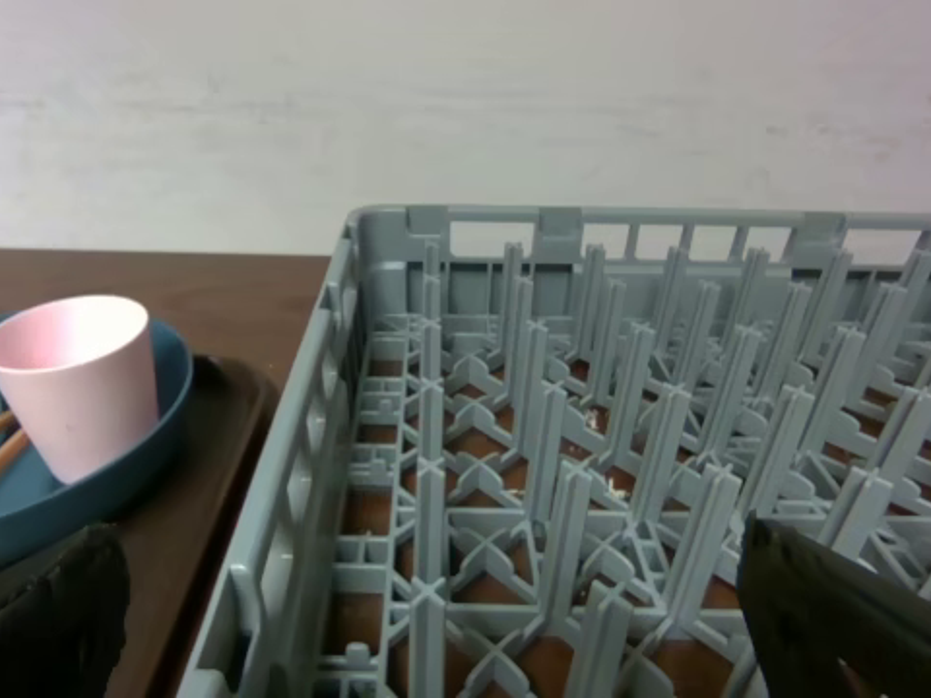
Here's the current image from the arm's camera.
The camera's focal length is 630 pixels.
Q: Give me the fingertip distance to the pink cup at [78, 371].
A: about 25 centimeters
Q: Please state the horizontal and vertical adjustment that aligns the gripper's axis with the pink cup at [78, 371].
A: left 16 centimeters, then down 6 centimeters
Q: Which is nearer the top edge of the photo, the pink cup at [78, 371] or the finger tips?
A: the pink cup at [78, 371]
